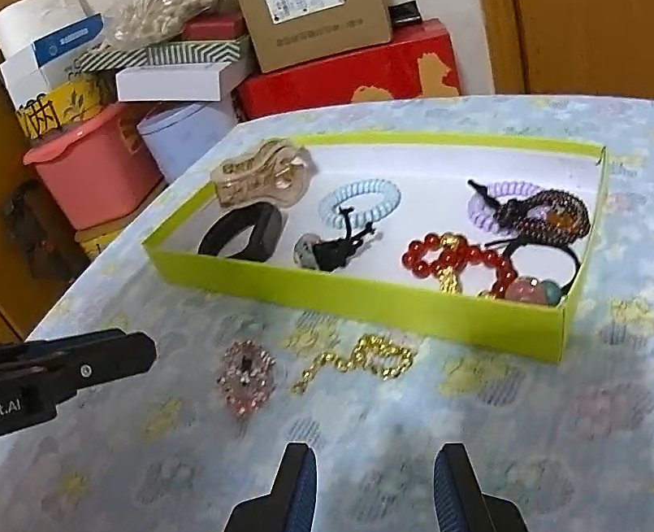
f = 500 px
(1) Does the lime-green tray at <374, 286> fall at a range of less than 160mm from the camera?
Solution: no
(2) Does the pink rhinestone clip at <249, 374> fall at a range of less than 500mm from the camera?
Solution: yes
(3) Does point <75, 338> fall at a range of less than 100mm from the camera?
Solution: no
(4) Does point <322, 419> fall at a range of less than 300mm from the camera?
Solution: yes
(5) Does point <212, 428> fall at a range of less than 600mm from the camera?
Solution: yes
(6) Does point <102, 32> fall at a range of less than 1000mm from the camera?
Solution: yes
